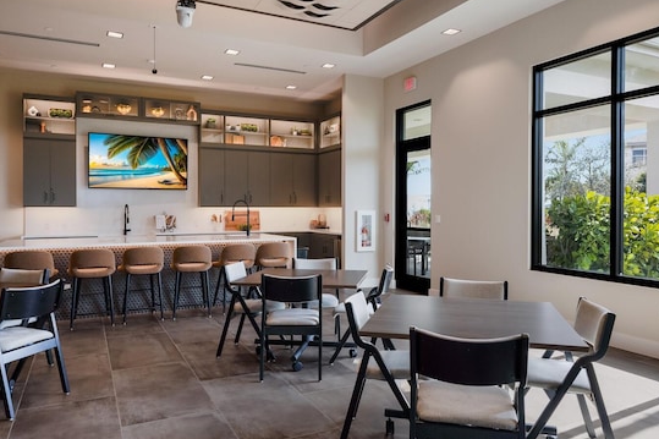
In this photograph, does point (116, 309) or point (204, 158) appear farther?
point (204, 158)

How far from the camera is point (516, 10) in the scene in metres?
5.51

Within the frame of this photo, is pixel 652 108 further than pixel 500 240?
No

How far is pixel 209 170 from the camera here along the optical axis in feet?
30.1

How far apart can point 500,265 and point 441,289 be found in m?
2.67

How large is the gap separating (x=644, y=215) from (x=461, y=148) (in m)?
2.55

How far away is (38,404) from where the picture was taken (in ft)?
11.3

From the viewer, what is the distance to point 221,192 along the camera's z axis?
9294 mm

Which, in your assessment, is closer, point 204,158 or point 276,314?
point 276,314

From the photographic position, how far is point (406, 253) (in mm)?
8262

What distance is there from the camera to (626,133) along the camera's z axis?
485 cm

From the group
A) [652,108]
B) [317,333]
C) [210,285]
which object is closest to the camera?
[317,333]

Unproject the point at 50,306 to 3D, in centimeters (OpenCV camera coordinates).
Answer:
(-198, 62, 352)

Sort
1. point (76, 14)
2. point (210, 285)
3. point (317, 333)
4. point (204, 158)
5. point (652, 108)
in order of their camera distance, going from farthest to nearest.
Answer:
point (204, 158)
point (210, 285)
point (76, 14)
point (652, 108)
point (317, 333)

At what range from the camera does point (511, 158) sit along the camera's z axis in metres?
5.95

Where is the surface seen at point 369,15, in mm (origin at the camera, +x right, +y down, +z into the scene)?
(487, -2469, 5893)

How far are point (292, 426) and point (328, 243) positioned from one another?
5880mm

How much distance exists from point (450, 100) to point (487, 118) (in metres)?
0.78

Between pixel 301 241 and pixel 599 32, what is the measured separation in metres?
6.24

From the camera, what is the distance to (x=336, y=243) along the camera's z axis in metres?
8.57

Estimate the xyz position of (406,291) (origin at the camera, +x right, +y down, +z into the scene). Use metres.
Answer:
(1.26, 1.18, 8.05)

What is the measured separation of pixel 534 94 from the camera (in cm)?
574

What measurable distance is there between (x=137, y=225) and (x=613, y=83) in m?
7.61
